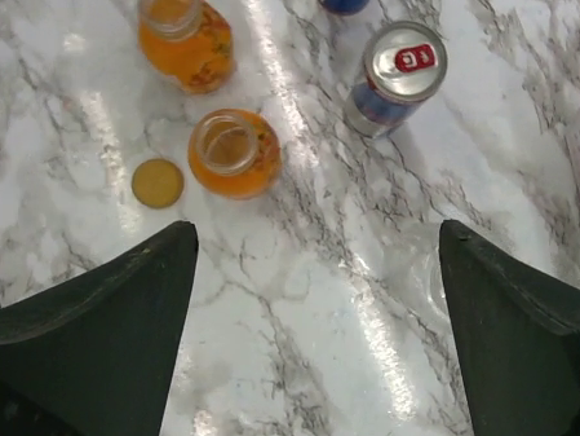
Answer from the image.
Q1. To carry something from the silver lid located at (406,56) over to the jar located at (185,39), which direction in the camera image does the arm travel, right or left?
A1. left

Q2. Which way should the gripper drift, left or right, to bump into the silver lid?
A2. right

